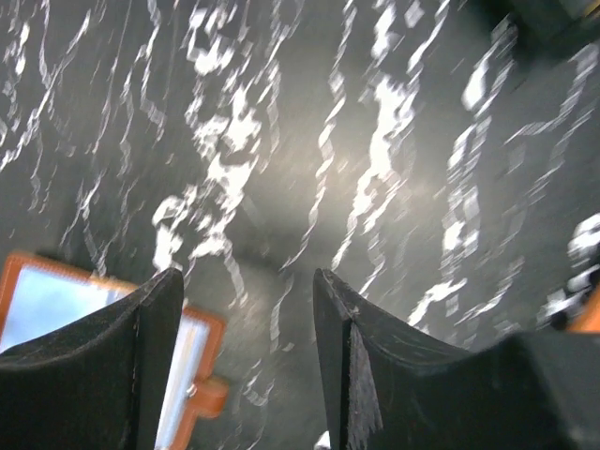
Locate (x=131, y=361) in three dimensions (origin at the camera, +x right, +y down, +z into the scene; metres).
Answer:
(-0.037, 0.030, 0.086)

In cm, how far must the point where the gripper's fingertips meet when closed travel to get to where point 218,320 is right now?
14.9

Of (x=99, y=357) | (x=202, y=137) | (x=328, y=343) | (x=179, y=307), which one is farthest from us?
(x=202, y=137)

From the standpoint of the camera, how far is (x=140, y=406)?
91mm

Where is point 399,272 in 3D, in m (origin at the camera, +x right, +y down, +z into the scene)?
(0.068, 0.033, 0.286)

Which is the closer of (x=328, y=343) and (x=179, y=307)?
(x=328, y=343)

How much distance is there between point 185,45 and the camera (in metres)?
0.276

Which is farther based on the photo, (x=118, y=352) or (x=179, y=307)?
(x=179, y=307)

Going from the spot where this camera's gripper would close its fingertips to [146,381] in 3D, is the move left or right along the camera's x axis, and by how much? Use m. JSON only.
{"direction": "left", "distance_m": 0.017}

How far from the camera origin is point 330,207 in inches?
11.13

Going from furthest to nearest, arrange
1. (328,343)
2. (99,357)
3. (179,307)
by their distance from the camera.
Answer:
(179,307), (328,343), (99,357)

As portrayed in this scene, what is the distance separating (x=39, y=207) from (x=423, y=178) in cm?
27.1

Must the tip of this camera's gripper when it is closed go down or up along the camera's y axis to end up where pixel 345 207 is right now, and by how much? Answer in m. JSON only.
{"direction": "up", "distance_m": 0.031}

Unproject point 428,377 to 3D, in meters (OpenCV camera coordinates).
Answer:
(0.014, 0.017, 0.046)

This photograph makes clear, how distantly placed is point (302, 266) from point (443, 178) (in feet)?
0.372

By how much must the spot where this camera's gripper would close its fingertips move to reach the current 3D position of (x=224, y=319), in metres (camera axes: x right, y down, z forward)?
(-0.034, 0.047, 0.136)

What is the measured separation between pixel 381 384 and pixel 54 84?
307mm

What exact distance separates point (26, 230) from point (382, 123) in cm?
26.3

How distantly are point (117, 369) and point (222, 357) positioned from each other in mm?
218

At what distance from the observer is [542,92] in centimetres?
28.4

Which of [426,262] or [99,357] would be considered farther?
[426,262]

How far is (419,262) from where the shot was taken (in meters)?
0.286

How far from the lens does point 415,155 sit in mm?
283

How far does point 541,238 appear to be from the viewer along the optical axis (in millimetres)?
288

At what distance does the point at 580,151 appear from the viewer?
0.286 meters

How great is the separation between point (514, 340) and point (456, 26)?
0.295 m

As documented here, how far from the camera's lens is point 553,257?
0.289 meters
